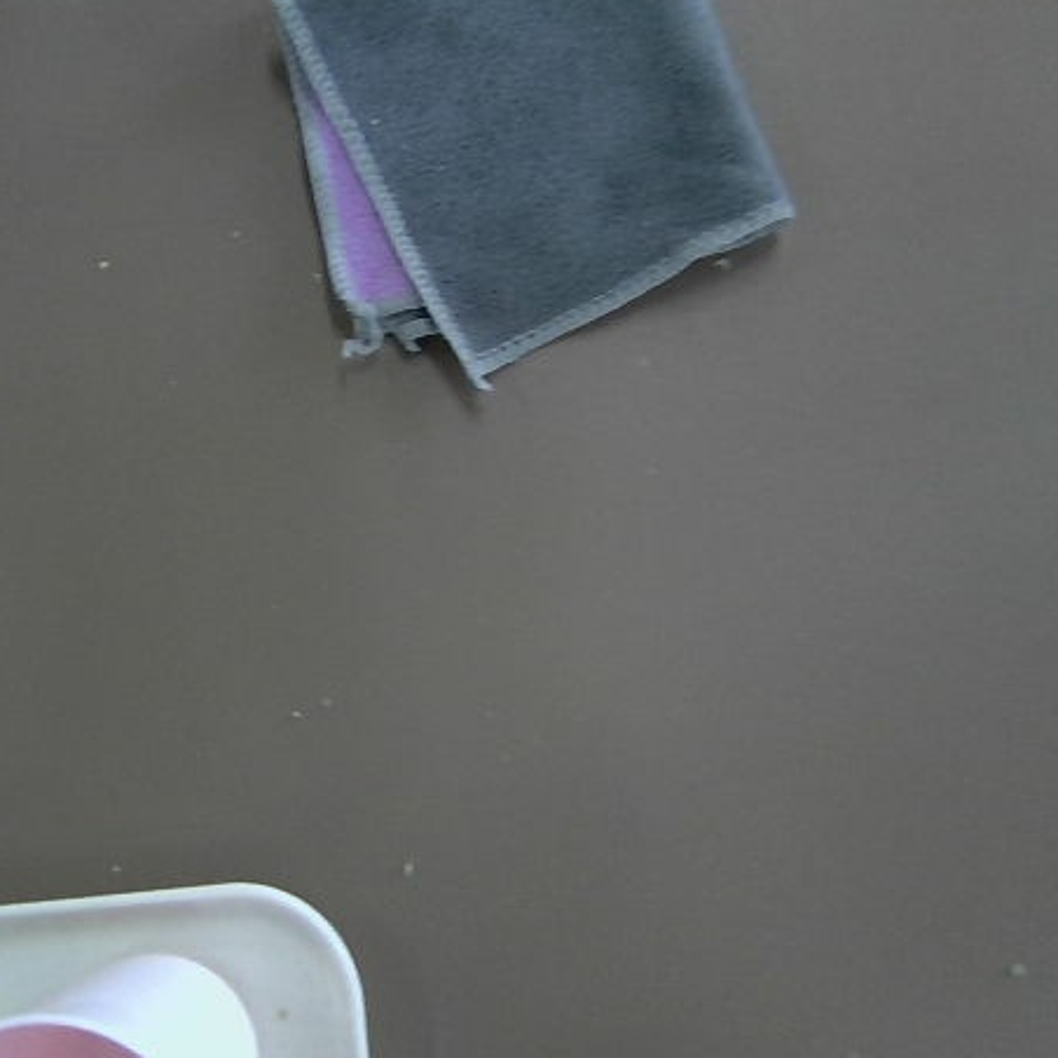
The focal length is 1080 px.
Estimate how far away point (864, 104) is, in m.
0.322
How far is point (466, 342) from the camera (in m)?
0.314
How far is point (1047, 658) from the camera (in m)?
0.297
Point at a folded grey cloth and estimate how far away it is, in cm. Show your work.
Position in the image: (539, 134)
Endpoints: (311, 203), (738, 80)
Size in pixels = sqrt((738 - 311)^2 + (203 - 80)^2) = 444 px
Actual size: about 12.9 cm
Distance = focal length * actual size / size in pixels = 1080 * 12.9 / 444 = 31.4 cm
